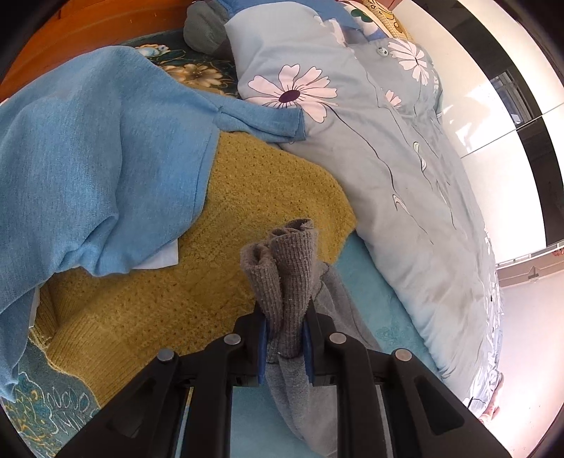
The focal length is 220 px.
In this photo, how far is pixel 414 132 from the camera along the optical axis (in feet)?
1.709

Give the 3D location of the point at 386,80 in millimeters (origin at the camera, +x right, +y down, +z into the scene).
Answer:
(284, -432, 407)

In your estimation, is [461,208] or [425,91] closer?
[425,91]

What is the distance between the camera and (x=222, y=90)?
259mm

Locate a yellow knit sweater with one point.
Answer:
[219, 254]

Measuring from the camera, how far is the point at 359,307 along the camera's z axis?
28.7 cm

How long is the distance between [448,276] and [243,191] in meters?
0.415

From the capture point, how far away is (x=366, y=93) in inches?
11.77

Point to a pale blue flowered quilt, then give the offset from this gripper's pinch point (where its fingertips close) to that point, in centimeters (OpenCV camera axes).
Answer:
[387, 148], offset (18.8, -19.8, 19.0)

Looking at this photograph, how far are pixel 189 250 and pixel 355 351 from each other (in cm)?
15.1

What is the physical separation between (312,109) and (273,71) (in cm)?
8.2

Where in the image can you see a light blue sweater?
(88,162)

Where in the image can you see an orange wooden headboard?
(88,25)

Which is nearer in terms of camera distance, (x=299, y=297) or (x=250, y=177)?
(x=299, y=297)

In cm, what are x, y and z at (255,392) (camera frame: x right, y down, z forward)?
(-2.7, 16.1, 19.0)

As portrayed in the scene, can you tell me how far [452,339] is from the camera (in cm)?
32.8

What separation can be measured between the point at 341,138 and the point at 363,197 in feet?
0.302

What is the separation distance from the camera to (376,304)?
1.000ft

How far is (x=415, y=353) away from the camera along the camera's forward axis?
0.332 m

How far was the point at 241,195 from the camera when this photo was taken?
0.632 ft

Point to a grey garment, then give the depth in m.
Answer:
(289,267), 0.097 m

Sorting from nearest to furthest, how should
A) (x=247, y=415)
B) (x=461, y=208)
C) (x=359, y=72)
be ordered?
1. (x=247, y=415)
2. (x=359, y=72)
3. (x=461, y=208)
